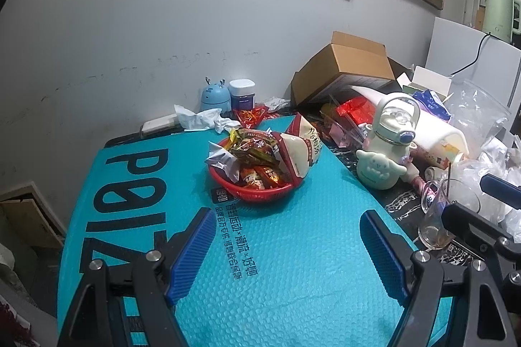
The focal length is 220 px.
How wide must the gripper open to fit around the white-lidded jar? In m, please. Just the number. 0.067
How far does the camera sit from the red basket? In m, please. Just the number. 0.326
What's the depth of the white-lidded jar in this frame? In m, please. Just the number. 0.581
